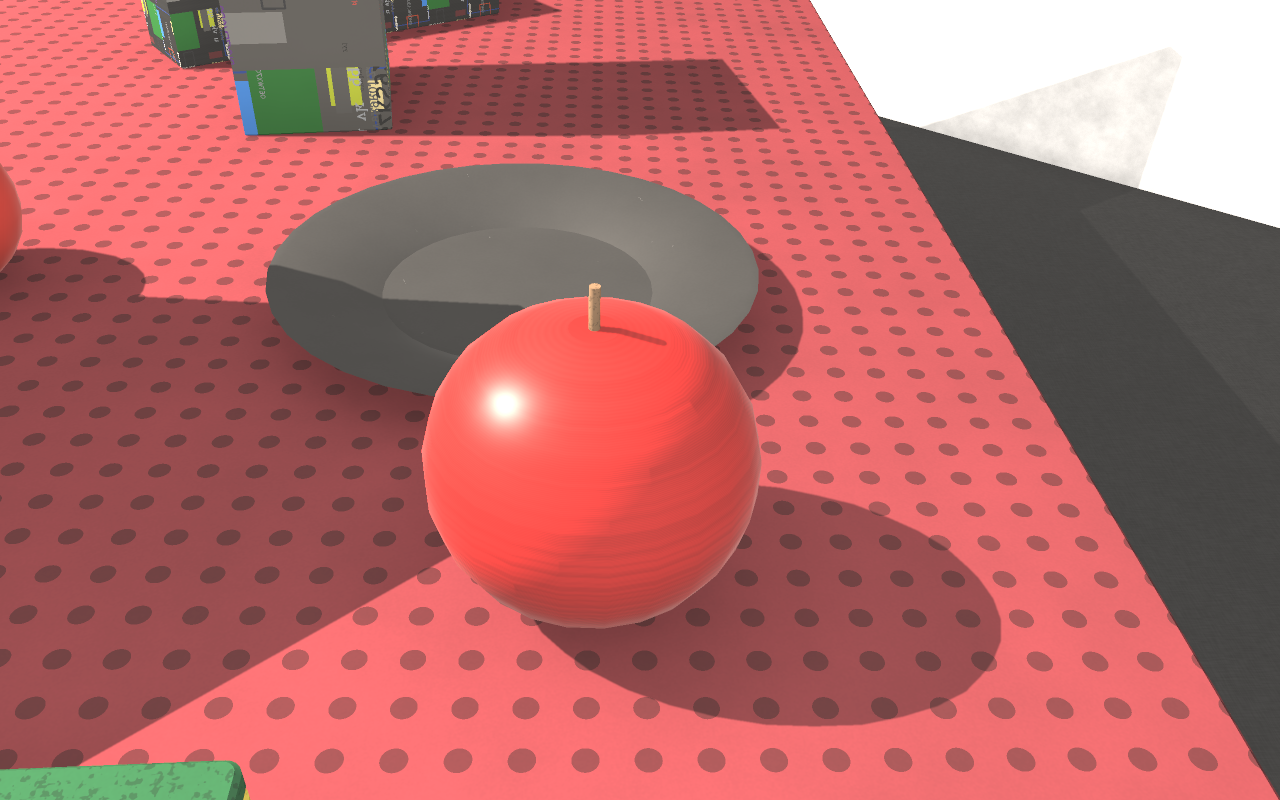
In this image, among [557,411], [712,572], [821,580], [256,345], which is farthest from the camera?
[256,345]

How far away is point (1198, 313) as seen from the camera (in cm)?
174.4

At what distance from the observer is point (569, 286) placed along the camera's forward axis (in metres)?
0.368

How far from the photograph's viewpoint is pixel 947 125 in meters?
2.356

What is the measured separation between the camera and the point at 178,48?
0.542m

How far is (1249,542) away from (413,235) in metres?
1.253

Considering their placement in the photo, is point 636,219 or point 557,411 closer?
point 557,411

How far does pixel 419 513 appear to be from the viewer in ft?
0.902

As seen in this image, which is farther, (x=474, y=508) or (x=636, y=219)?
(x=636, y=219)

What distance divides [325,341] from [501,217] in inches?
4.44

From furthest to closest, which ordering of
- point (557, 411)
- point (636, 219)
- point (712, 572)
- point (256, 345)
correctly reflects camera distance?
point (636, 219) > point (256, 345) > point (712, 572) > point (557, 411)

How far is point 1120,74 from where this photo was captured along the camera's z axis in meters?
2.083

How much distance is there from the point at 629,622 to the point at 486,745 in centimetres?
3.9

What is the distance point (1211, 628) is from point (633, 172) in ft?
3.356

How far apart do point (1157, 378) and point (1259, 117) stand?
745 mm

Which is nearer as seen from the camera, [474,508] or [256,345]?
[474,508]

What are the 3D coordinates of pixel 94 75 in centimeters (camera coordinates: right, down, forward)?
(-28.3, -16.8, 53.6)

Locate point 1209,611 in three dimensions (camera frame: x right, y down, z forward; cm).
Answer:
(65.4, 24.3, 118.8)

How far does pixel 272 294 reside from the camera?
33.5cm

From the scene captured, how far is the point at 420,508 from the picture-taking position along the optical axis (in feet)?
0.908

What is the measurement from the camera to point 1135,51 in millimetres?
2047

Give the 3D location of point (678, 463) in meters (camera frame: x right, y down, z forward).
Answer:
(0.008, 0.013, 0.206)

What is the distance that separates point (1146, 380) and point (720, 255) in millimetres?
1411
